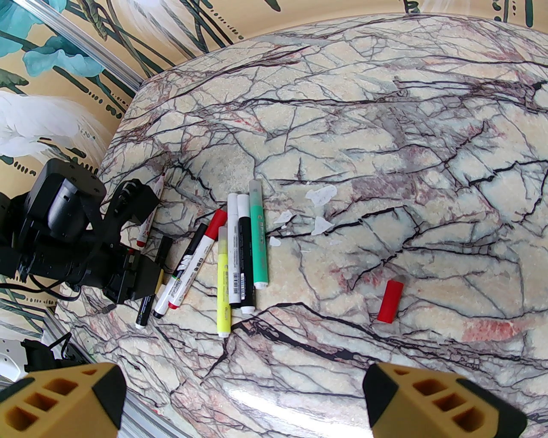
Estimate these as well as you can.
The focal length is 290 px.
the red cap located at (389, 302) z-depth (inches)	8.8
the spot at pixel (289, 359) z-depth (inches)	10.4
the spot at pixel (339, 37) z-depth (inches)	15.3
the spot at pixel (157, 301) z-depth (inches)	15.2
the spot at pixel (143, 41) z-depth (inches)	24.1
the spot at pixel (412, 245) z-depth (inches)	9.5
